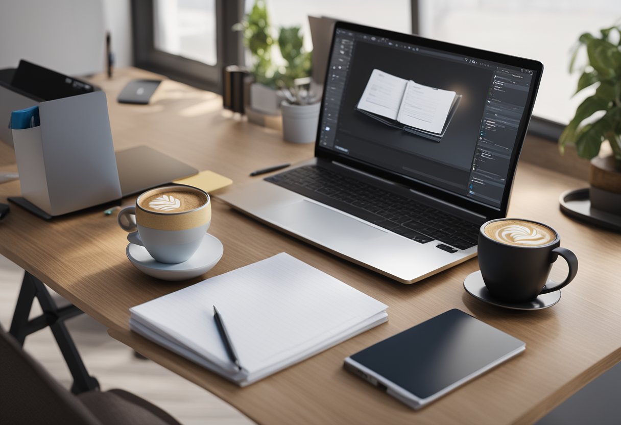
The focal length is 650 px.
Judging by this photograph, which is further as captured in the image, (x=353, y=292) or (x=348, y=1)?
(x=348, y=1)

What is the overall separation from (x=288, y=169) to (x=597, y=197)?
0.63m

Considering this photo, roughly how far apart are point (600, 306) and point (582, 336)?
104mm

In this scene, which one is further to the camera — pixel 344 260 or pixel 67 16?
pixel 67 16

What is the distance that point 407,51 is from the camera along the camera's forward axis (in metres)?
1.27

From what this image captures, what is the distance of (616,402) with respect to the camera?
1.40 meters

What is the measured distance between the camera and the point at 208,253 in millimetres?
1041

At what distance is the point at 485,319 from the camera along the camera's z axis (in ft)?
3.04

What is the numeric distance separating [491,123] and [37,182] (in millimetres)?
811

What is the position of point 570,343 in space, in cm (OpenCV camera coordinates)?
(35, 18, 88)

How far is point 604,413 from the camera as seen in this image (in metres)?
1.42

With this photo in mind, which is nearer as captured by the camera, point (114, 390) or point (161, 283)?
point (161, 283)

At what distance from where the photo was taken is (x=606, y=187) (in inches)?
49.5

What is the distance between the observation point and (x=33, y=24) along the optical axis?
1.89m

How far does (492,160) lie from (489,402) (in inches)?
19.6

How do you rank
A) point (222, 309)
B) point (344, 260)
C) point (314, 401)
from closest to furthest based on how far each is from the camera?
point (314, 401), point (222, 309), point (344, 260)

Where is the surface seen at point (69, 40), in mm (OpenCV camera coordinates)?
(-725, -518, 1958)

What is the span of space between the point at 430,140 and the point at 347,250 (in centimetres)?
30

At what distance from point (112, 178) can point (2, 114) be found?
363 mm

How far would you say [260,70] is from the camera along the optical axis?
191 cm

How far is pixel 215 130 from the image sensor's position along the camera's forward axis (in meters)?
1.74

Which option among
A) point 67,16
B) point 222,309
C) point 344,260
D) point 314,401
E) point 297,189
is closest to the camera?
point 314,401

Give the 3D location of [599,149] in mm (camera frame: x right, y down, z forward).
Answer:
(568, -124, 1282)
